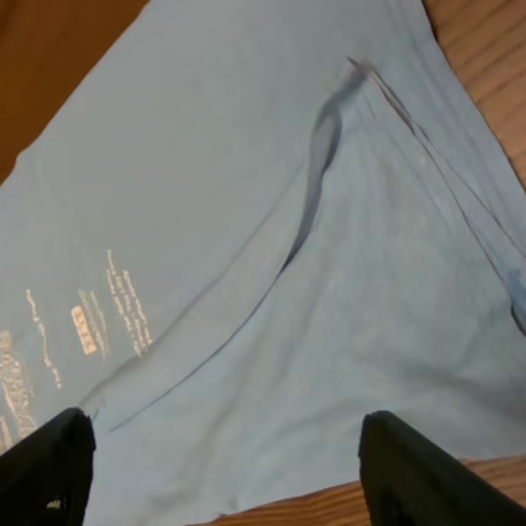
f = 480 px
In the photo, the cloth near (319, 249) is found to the right of the gripper.
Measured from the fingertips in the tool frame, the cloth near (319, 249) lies 0.051 m to the right, 0.033 m down and 0.172 m forward.
